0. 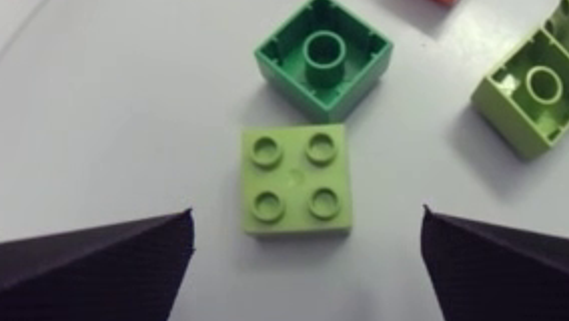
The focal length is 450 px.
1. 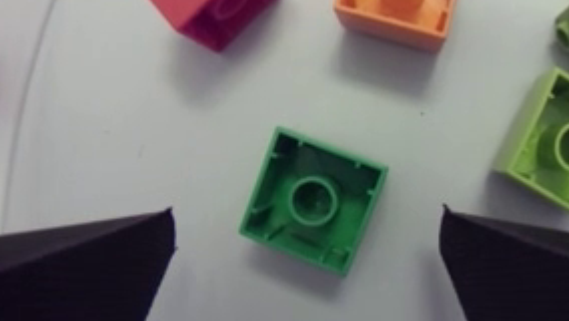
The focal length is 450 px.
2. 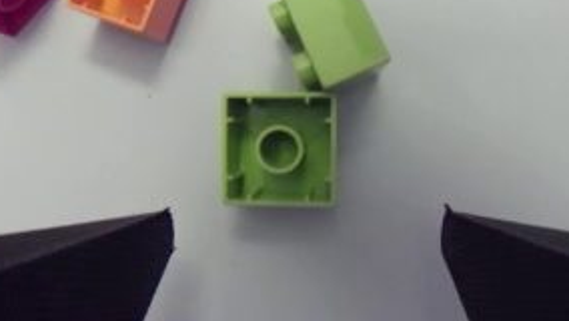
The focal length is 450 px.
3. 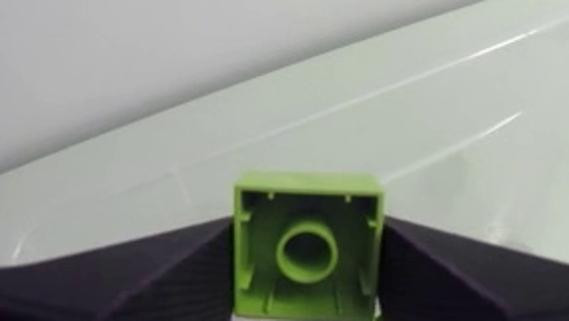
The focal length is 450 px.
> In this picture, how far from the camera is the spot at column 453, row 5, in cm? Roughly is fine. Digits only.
47
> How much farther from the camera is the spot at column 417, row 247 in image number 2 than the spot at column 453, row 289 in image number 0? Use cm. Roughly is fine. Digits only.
5
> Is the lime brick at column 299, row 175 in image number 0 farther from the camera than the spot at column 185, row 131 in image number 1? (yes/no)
no
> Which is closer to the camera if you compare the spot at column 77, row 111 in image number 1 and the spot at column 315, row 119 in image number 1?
spot at column 315, row 119 in image number 1
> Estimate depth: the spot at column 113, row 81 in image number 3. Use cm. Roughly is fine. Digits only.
39
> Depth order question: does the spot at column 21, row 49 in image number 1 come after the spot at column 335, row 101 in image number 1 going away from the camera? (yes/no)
yes
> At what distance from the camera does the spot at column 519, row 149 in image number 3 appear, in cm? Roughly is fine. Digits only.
33
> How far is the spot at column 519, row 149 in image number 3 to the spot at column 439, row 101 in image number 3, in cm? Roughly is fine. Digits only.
8
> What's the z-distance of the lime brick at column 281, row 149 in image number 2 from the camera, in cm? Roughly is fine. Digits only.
13
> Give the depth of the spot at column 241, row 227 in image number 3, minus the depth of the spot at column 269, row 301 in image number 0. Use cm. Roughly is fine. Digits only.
-4
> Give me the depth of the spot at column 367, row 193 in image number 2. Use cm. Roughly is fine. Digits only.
15
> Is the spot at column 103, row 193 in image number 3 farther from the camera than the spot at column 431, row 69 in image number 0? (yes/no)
yes
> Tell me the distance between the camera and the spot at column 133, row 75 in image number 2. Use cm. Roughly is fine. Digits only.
15
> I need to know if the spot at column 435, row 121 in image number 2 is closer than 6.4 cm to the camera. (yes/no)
no
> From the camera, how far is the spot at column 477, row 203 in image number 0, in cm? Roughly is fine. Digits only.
14
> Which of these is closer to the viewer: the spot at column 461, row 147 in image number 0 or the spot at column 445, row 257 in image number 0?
spot at column 445, row 257 in image number 0
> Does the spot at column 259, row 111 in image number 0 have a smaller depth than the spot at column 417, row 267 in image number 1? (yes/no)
no
